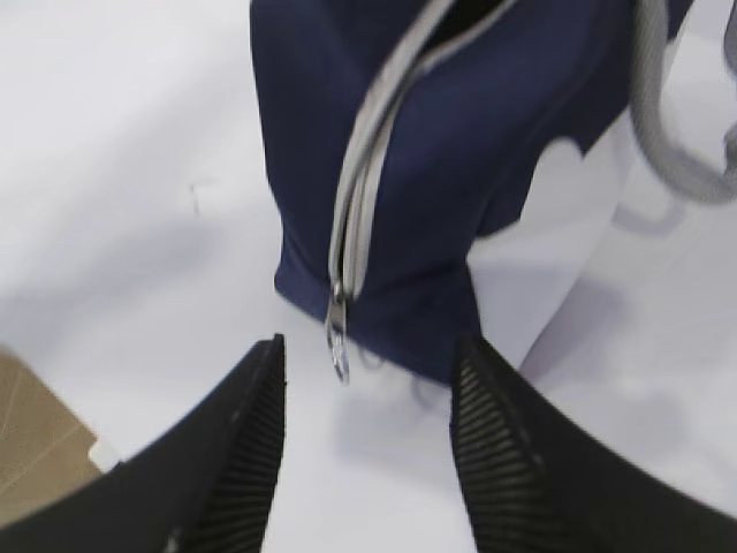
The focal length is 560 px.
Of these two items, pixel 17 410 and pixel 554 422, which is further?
pixel 17 410

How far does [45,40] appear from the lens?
0.51 meters

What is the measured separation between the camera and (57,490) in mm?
268

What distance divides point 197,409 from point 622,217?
353 millimetres

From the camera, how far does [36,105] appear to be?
1.477ft

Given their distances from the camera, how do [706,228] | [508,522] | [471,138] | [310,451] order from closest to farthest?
1. [508,522]
2. [471,138]
3. [310,451]
4. [706,228]

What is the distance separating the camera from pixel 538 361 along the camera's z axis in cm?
31.0

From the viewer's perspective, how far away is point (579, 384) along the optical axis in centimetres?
30.1

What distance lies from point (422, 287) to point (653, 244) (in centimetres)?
20.9

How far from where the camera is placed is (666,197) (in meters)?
0.39

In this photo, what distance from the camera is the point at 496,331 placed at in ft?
0.86

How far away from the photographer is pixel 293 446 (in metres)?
0.28

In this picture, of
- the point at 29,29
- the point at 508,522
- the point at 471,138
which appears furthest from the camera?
the point at 29,29

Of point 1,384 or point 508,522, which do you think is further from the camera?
point 1,384

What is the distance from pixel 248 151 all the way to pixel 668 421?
31.5 cm

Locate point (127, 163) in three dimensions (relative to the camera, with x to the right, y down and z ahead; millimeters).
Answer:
(-173, -66, 404)

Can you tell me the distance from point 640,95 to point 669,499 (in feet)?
0.50

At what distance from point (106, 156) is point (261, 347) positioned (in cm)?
35.5

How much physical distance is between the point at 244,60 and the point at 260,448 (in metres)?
0.45

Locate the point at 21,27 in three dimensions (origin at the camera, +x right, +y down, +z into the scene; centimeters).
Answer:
(-32.6, -21.3, 53.0)

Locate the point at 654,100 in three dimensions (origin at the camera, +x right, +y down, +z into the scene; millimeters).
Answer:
(92, -50, 186)

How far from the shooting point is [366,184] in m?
0.18

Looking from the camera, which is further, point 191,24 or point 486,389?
point 191,24
